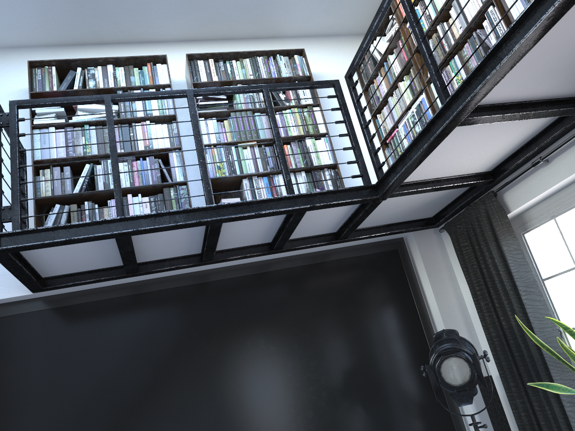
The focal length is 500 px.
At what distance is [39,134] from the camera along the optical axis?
11.7 ft

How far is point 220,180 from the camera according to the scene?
12.3 ft

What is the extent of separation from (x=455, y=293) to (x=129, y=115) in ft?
9.65

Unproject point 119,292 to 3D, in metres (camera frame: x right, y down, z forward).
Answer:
(-1.22, 0.70, 3.62)

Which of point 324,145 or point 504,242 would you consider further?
point 324,145

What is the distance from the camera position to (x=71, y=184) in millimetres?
3500

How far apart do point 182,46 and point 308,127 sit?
143cm

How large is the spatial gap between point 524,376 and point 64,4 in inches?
168

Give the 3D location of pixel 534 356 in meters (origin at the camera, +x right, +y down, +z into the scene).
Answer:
(1.56, 1.02, 3.15)

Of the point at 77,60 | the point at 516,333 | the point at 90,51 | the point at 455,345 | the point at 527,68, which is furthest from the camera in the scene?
the point at 90,51

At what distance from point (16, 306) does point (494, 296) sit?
3.32 m

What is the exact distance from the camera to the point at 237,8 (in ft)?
14.0

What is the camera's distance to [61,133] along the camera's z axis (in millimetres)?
3615

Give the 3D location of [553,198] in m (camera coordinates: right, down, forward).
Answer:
(1.71, 0.02, 3.20)

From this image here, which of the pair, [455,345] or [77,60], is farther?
[77,60]

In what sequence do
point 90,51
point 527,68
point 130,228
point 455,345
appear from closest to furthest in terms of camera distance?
1. point 527,68
2. point 130,228
3. point 455,345
4. point 90,51

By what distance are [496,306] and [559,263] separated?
0.52m

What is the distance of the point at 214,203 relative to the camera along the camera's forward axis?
361 cm

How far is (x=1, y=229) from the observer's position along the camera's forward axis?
2642 millimetres

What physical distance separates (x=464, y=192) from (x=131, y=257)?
2.42 m

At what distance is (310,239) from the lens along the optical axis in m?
3.92

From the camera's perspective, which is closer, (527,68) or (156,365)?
(527,68)

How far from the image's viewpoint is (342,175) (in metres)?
4.28
